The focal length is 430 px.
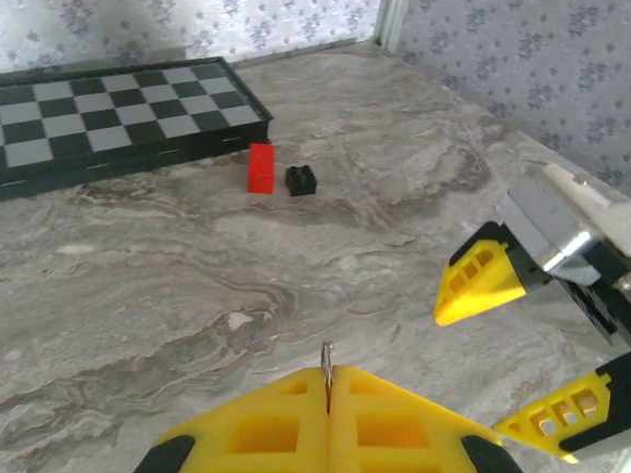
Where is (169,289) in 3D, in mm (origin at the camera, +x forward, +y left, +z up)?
(403, 137, -50)

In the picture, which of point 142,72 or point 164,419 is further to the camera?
point 142,72

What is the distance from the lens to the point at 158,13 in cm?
61.2

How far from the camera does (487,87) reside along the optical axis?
31.98 inches

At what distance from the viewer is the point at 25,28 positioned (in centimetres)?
52.4

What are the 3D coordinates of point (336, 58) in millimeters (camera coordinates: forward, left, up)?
(799, -39, 337)

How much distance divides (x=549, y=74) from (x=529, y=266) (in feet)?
2.021

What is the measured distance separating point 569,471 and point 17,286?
49.4 centimetres

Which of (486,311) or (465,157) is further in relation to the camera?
(465,157)

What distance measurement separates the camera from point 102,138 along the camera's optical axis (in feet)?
1.564

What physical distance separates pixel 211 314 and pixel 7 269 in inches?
7.62

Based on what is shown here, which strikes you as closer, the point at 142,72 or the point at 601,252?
the point at 601,252

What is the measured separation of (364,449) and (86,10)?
2.186ft

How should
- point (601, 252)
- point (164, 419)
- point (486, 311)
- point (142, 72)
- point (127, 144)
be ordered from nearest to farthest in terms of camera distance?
point (601, 252) < point (164, 419) < point (486, 311) < point (127, 144) < point (142, 72)

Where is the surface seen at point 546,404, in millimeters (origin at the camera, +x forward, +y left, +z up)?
(201, -111, -80)

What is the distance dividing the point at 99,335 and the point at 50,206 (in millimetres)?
176

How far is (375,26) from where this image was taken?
3.005ft

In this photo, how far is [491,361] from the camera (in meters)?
0.398

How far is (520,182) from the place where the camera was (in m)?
0.180

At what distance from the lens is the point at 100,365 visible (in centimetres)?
34.5

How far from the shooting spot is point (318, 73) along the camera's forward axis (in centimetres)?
74.6

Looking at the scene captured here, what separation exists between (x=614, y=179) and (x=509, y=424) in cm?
65.8

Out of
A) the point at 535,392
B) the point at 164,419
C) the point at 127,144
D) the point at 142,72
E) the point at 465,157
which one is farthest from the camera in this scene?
the point at 465,157
